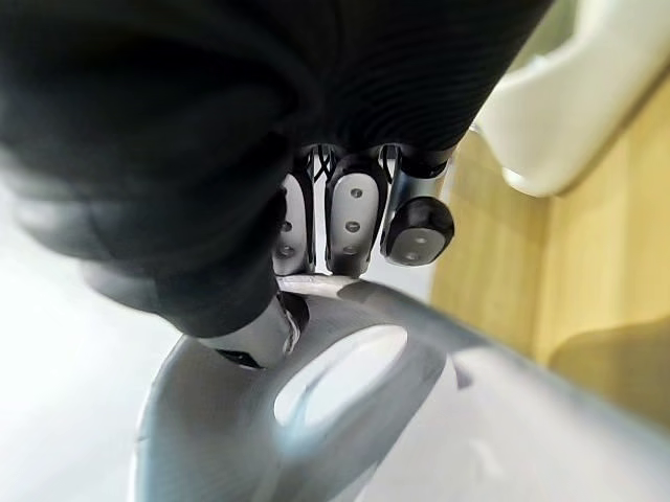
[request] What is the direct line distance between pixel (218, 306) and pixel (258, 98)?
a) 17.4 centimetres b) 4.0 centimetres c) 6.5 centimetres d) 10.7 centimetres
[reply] b) 4.0 centimetres
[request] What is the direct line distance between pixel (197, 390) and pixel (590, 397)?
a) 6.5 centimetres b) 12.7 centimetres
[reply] b) 12.7 centimetres
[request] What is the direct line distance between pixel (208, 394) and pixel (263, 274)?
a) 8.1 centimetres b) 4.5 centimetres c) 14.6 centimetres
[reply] a) 8.1 centimetres
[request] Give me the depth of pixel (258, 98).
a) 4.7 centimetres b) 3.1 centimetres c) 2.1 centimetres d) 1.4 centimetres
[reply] a) 4.7 centimetres
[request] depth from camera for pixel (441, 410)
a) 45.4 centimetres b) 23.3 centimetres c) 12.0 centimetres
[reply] c) 12.0 centimetres
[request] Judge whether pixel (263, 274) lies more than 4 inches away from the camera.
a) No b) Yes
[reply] a) No
